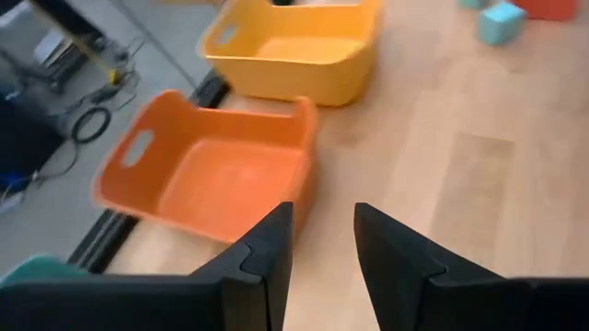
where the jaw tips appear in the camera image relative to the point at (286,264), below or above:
above
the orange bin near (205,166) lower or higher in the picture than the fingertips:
higher
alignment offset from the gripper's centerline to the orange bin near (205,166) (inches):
left by 4.8 / down by 2.6
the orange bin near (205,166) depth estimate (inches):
14.2
